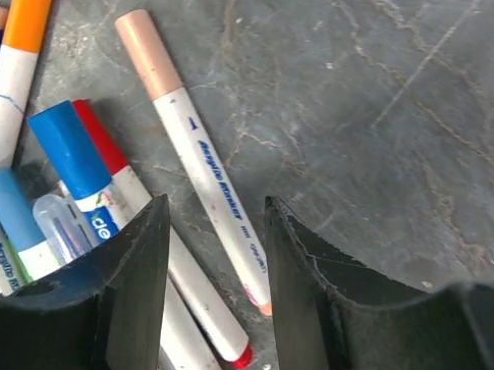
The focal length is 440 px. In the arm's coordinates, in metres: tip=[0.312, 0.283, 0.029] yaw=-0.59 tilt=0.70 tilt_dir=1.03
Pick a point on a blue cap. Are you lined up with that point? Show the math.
Blue cap: pixel (57, 127)
Going straight down, the gripper lands at: (218, 196)
Offset right in the picture ≈ -0.050 m
Offset up in the picture ≈ 0.027 m
Picture right, in the arm's axes = (cos(yaw), sin(yaw)) = (cos(-0.59), sin(-0.59)) = (0.831, -0.556)
Picture up, in the arm's axes = (-sin(yaw), cos(yaw)) = (0.556, 0.831)
Move = offset right · picture right + offset up · picture up = -0.050 · (0.831, -0.556) + 0.027 · (0.556, 0.831) = (-0.027, 0.050) m
Target = tip + move = (0.312, 0.283) + (-0.027, 0.050) = (0.285, 0.333) m
Length of the move = √((-0.027)² + 0.050²) = 0.057 m
Lined up (within 0.02 m)? 0.057 ≥ 0.02, so no
